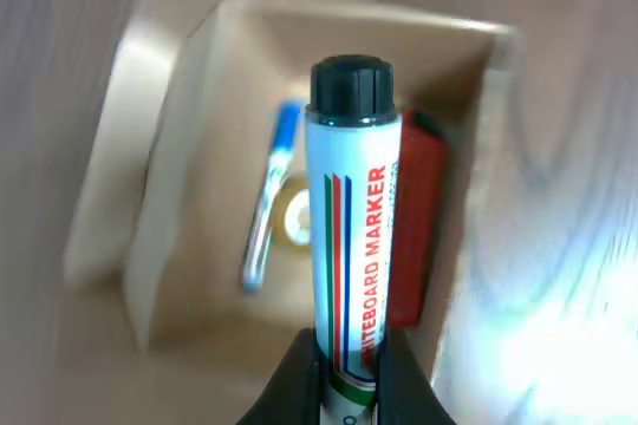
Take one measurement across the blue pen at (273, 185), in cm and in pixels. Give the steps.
Physical size ≈ 14.6 cm
Edge pixels: (247, 292), (294, 101)
Apparent size = √((294 - 247)² + (292 - 101)²) = 197 px
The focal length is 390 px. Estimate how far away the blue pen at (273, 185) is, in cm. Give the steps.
Distance from the camera = focal length · physical size / apparent size = 390 · 14.6 / 197 = 28.9 cm
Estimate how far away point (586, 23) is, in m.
0.263
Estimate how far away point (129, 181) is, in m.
0.313
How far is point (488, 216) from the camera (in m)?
0.264
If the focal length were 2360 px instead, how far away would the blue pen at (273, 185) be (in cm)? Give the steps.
Distance from the camera = focal length · physical size / apparent size = 2360 · 14.6 / 197 = 174.9 cm
